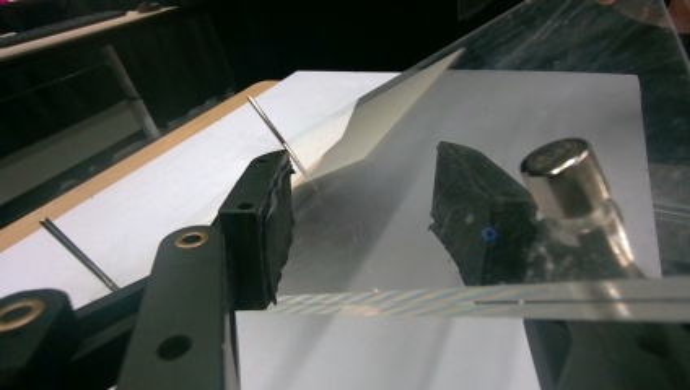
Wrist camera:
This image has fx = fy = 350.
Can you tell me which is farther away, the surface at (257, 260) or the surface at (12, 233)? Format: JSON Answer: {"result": "surface at (12, 233)"}
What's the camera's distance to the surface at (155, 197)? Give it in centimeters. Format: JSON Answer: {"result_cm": 37.2}
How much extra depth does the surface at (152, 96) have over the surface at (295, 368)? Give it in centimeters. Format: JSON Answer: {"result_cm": 192.4}
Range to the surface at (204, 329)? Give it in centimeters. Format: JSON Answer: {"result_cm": 5.5}
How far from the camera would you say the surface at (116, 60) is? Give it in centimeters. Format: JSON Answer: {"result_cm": 154.5}
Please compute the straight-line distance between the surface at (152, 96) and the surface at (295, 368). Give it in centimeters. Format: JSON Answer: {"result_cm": 234.0}
